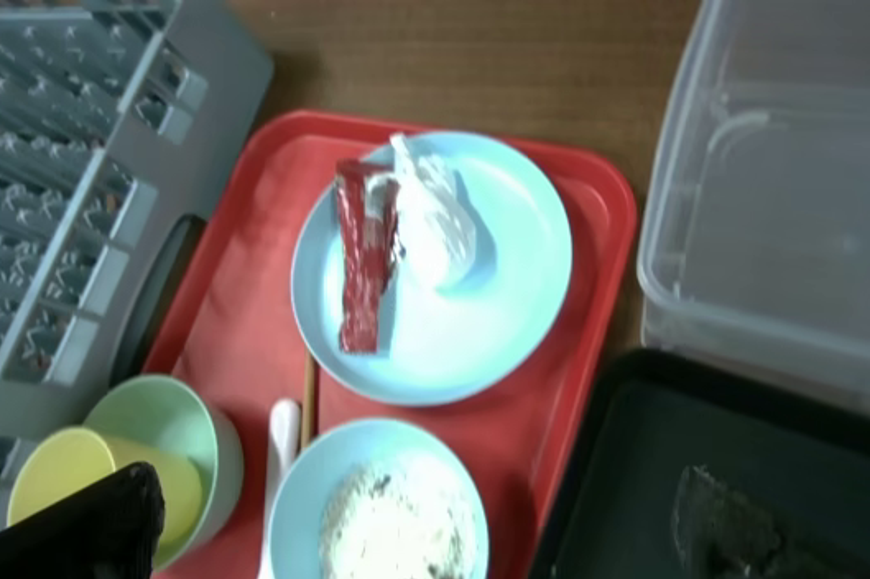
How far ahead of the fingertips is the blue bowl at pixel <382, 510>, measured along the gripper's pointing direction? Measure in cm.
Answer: 15
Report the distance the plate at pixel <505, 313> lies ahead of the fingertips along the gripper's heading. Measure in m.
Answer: 0.22
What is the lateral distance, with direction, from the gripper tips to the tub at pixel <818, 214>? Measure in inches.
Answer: right by 9
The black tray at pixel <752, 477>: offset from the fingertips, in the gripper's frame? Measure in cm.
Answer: right by 17 / down by 13 / forward by 14
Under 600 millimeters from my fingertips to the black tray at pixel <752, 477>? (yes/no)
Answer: Yes.
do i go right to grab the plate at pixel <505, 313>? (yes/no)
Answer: Yes.
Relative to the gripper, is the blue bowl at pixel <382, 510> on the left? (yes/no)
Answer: Yes.
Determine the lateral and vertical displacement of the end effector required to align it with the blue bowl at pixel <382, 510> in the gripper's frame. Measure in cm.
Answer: left by 2 / down by 17
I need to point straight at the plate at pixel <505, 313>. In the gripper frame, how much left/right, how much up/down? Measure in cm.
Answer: right by 5 / down by 8
